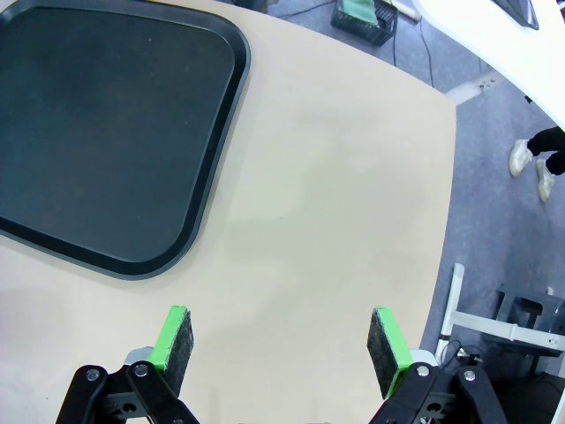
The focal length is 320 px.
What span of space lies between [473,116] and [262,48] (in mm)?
1537

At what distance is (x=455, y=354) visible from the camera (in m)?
1.27

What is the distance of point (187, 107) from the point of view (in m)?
0.28

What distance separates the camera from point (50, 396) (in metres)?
0.22

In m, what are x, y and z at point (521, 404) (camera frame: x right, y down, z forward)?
(1.152, 0.900, 1.035)

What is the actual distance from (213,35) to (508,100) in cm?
197.9

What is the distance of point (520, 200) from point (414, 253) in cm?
164.9

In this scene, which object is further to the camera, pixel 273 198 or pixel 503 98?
pixel 503 98

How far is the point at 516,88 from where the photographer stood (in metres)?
1.55

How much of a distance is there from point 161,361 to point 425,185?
1.094ft

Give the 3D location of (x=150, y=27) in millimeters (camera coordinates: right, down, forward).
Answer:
(-138, -198, 271)

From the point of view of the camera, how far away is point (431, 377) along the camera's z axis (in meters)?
0.08

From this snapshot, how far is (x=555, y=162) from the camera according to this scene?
4.386 feet

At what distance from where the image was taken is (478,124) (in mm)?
1407

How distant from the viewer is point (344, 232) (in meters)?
0.31

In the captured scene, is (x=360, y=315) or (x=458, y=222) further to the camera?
(x=458, y=222)

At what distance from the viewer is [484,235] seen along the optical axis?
4.455 ft

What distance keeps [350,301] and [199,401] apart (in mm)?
178

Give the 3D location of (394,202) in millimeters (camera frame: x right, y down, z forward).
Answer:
(118, -17, 328)

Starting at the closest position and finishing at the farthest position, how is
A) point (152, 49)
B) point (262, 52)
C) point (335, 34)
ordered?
1. point (152, 49)
2. point (262, 52)
3. point (335, 34)

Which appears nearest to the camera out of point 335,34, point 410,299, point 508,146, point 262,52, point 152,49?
point 152,49

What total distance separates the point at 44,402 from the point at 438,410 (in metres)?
0.35

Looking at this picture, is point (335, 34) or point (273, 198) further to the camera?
point (335, 34)
